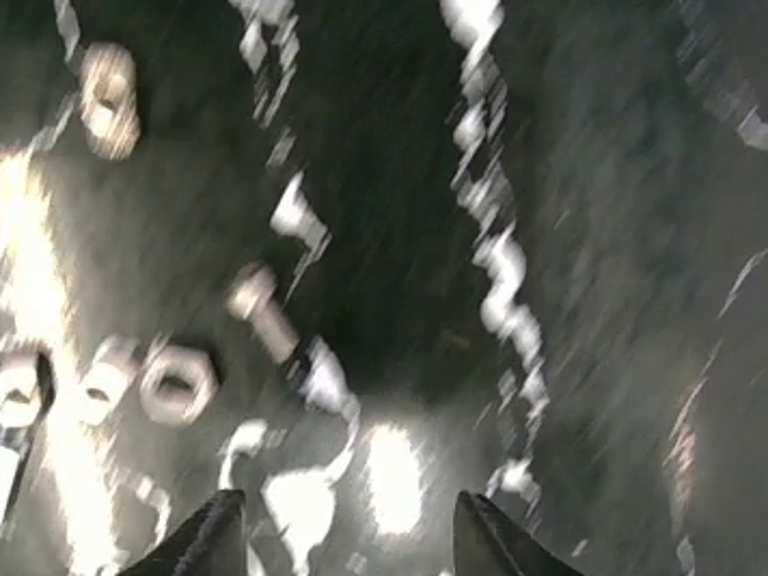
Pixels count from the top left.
Which direction, right or left, should a viewer glance to move from the silvery nut at x=106, y=65 over to the tiny silvery screw at x=251, y=298 in this picture?
Right
If I put my fingers on the right side of the tiny silvery screw at x=251, y=298, from the camera's view, are they between the tiny silvery screw at x=251, y=298 and the silvery nut at x=106, y=65?
No
